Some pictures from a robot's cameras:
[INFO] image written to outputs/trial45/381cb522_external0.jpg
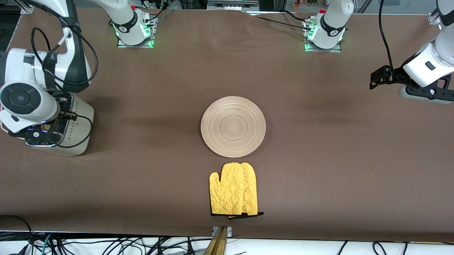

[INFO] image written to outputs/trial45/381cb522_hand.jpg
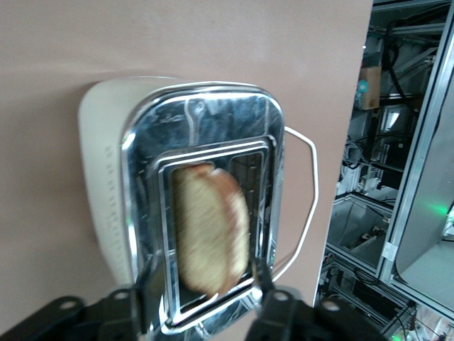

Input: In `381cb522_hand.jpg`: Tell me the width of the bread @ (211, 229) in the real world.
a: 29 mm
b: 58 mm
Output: b: 58 mm
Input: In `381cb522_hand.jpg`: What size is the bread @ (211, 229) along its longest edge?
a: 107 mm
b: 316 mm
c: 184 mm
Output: a: 107 mm
